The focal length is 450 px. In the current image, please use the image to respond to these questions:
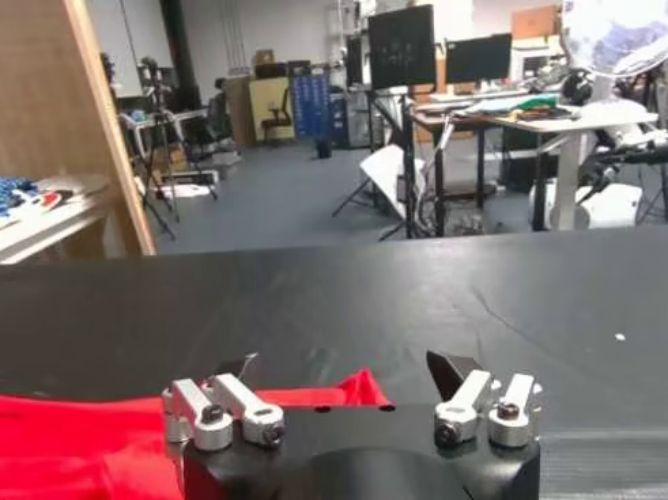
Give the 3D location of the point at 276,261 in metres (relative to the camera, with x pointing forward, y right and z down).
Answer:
(0.566, -0.073, 0.015)

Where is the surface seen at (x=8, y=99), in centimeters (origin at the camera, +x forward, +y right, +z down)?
(132.7, -98.5, -45.4)

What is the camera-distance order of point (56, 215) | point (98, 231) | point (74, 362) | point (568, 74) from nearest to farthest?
point (74, 362), point (56, 215), point (98, 231), point (568, 74)

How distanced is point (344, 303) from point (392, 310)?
0.049 meters

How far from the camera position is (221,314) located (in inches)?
17.77

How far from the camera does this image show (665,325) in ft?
1.179

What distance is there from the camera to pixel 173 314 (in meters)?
0.462

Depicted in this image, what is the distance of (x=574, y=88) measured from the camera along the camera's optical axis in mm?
2399

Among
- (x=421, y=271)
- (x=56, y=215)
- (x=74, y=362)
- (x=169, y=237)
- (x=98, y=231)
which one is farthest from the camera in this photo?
(x=169, y=237)

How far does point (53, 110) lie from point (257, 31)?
6.084m

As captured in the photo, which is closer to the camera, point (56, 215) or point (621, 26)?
point (56, 215)

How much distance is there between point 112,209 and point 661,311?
1211 mm

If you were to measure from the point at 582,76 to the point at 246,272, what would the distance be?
2.325 metres

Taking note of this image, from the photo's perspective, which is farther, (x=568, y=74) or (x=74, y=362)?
(x=568, y=74)

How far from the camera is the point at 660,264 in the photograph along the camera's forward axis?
45.4 cm

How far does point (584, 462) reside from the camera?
24.9 cm

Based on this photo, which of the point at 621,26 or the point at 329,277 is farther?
the point at 621,26

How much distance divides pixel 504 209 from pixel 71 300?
118.96 inches

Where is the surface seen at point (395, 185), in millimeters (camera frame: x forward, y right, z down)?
(3206, 432, -457)

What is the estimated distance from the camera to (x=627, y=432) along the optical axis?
0.265m

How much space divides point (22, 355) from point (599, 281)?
55.9cm

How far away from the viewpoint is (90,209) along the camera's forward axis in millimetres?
1090

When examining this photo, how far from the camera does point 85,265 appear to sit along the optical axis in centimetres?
62.4
